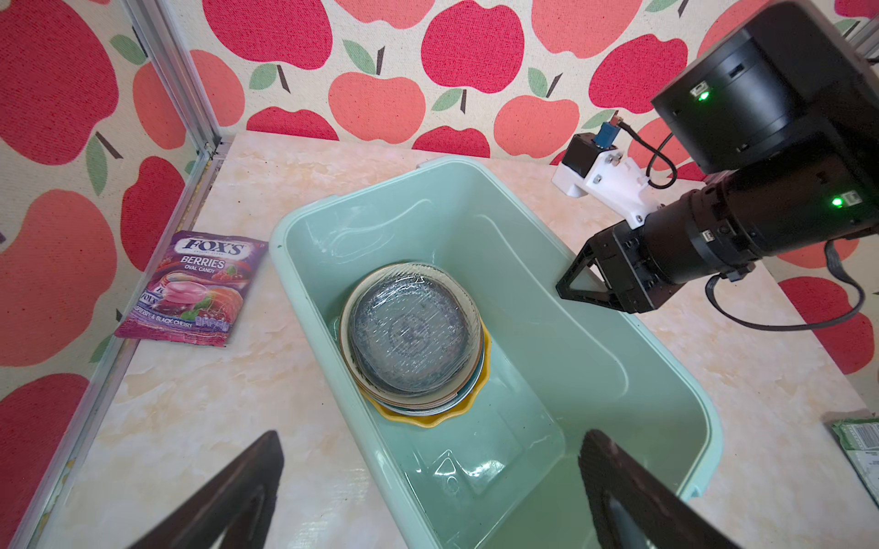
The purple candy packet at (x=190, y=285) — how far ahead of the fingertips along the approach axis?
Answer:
29.3 cm
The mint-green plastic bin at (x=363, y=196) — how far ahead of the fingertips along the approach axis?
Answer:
25.6 cm
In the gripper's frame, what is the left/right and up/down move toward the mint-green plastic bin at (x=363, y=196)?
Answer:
6.8 cm left and 0.8 cm up
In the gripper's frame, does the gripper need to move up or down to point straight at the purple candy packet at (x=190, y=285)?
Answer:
down
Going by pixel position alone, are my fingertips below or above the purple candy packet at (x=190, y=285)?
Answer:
below
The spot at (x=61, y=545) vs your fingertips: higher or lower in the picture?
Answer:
lower
